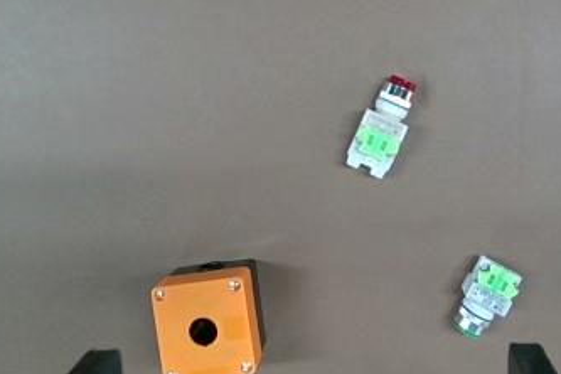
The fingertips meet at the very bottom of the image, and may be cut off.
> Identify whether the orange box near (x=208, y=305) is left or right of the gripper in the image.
Left
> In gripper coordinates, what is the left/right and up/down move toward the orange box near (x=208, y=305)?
Left by 4.2 in / down by 4.4 in
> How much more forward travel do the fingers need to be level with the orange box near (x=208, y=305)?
12.7 in
